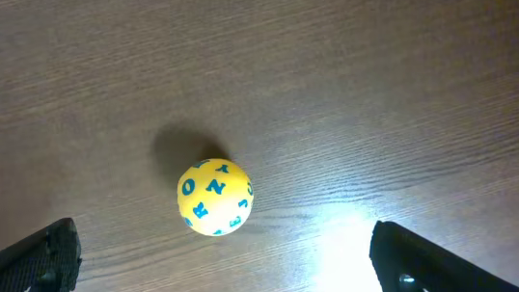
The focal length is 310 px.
Prompt: Please report the left/right offset of the yellow ball at (215, 189) from the gripper. Give it in centimetres.
Response: 1.1 to the left

Prompt: how far in front of the tool tip is the yellow ball at (215, 189), along the approach
Give it in centimetres. Digits only.
Response: 13.0

